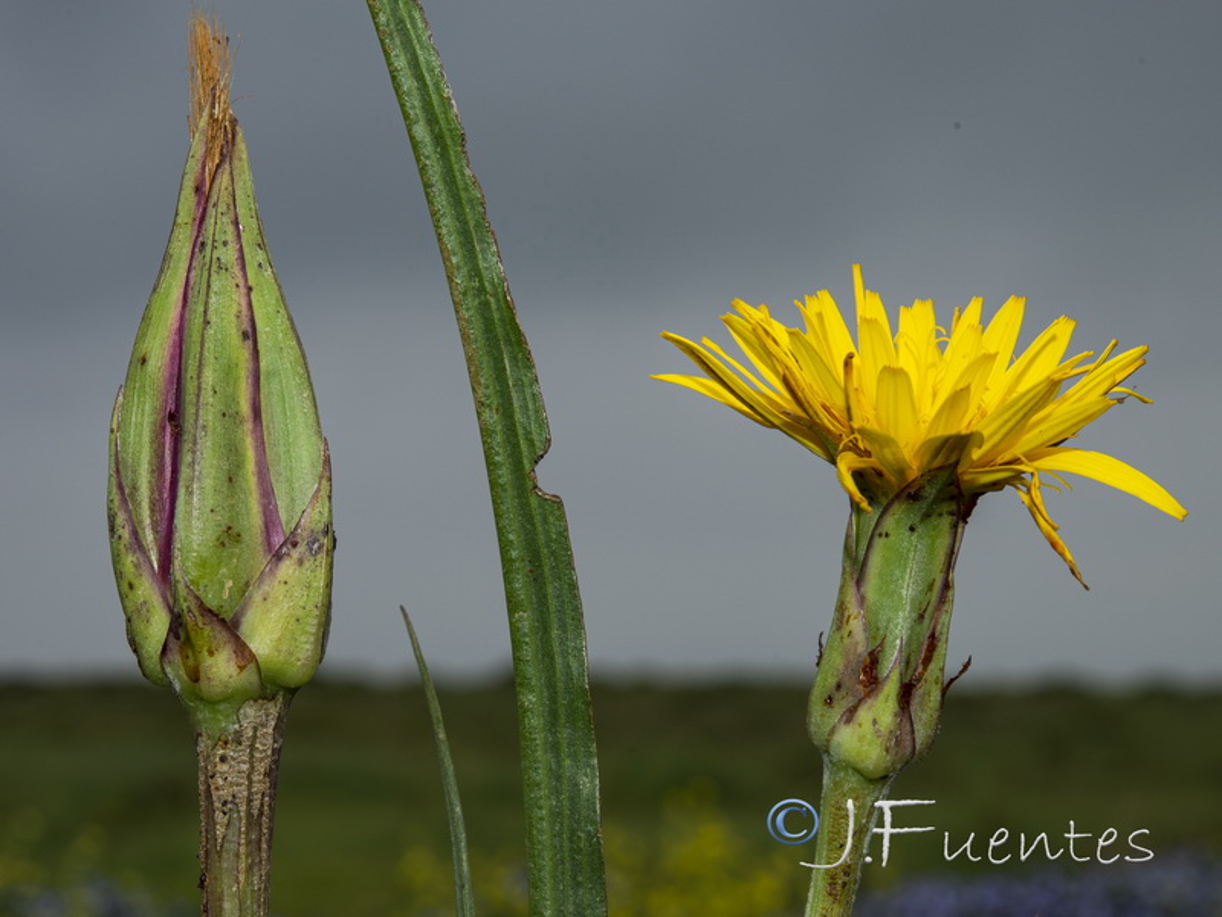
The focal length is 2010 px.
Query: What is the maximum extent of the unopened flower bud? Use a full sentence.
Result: The longest visible dimension of the unopened flower bud is 0.042 m.
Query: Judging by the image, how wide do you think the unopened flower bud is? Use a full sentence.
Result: The unopened flower bud has a width of 0.013 m.
